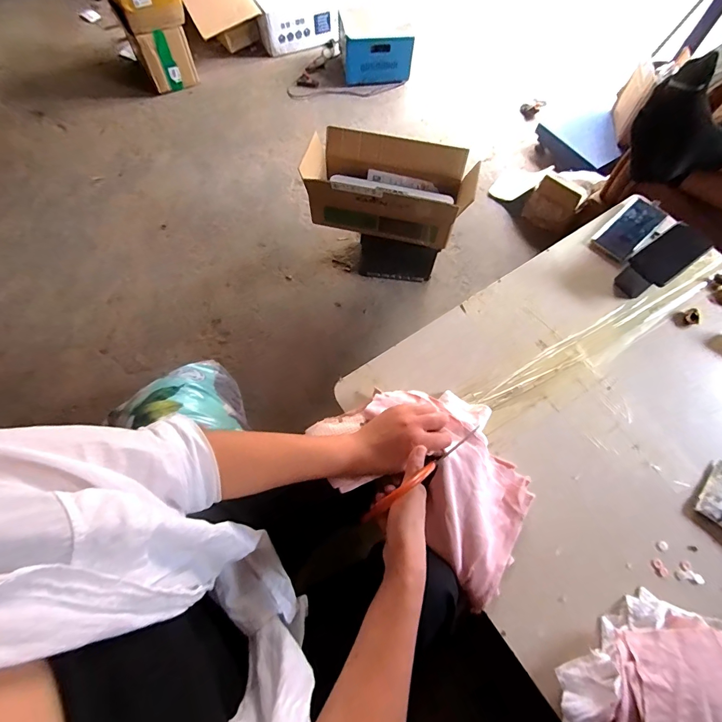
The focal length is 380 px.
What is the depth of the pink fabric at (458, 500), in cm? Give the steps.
Edges: (315, 423), (487, 605)
True size ~ 35.4 cm
Apparent size = sqrt((487 - 315)**2 + (605 - 423)**2) = 250 px
Distance from the camera = focal length * true size / apparent size = 380 * 35.4 / 250 = 53.8 cm
